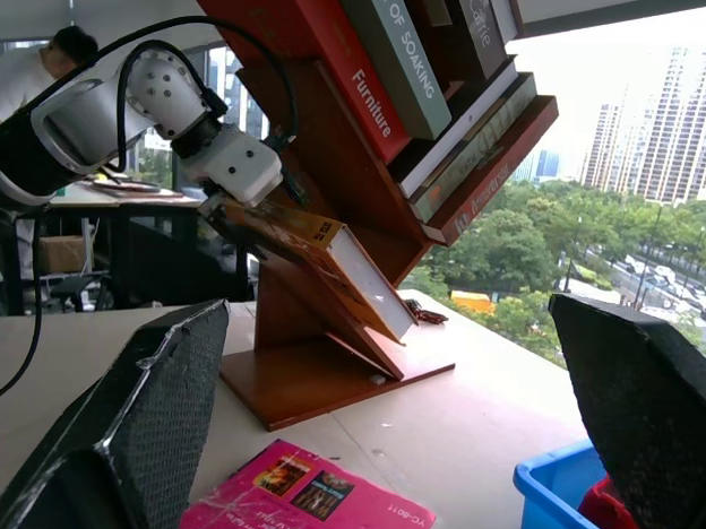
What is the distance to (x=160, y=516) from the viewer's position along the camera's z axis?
2.54 inches

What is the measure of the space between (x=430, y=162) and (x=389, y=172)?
0.04 m

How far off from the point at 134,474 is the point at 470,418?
0.49 m

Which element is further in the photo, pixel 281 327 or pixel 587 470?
pixel 281 327

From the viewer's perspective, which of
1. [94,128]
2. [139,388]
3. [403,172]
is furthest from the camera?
[403,172]

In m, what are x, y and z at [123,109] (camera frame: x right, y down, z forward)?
(-0.164, -0.111, 0.309)

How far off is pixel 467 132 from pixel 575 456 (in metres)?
0.31

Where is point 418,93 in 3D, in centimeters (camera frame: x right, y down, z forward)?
(5.6, -14.9, 38.3)

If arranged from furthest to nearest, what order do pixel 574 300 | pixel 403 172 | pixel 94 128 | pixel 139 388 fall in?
pixel 403 172 → pixel 94 128 → pixel 574 300 → pixel 139 388

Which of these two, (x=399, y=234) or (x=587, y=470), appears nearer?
(x=587, y=470)

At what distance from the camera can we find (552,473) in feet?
1.08

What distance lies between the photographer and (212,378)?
3.44 inches

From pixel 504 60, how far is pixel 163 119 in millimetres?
312

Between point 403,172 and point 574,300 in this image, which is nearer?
point 574,300

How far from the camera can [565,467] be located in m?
0.33

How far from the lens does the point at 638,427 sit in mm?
71

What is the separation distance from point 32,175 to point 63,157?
0.03 m

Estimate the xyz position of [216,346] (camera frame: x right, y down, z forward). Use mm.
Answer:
(-28, 17, 90)

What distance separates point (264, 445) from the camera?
16.52 inches

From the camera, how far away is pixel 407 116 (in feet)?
1.33

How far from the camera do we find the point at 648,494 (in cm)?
6.8

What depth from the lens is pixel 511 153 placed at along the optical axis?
0.45 metres

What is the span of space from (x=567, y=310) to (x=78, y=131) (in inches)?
13.64
